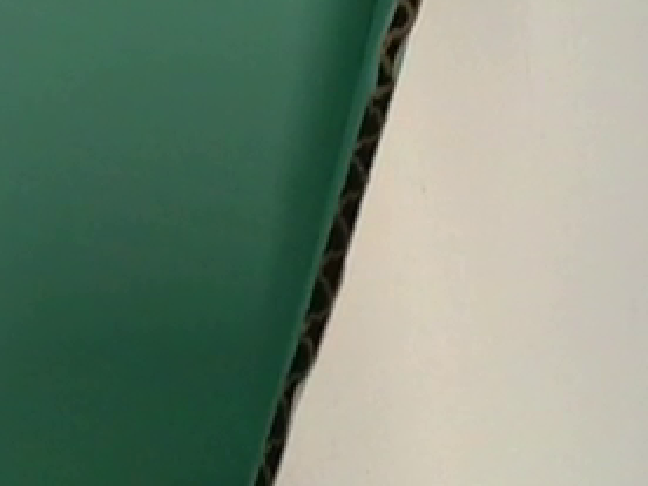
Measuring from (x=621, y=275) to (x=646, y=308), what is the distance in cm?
2.8

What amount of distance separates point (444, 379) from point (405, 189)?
0.054m

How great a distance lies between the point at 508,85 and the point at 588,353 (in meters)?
0.100

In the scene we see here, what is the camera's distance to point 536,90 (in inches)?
11.48

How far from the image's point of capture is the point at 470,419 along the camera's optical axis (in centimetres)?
26.5

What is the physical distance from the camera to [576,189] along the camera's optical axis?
1.032 feet

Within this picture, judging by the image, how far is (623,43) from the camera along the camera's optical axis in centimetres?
34.2

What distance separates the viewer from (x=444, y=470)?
0.255 meters

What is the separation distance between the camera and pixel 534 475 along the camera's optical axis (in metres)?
0.295

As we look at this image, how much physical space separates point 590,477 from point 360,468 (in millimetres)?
130

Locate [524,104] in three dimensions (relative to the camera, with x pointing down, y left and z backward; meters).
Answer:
(-0.042, -0.060, -0.286)

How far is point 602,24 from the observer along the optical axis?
32.9 cm

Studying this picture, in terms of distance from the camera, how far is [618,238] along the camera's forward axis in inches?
13.47

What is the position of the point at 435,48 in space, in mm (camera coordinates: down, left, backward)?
(-52, -29, -248)

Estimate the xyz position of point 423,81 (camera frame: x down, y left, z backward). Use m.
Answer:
(-0.043, -0.026, -0.244)

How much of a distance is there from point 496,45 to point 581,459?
14.2 cm

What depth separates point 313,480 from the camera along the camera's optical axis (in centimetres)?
21.3
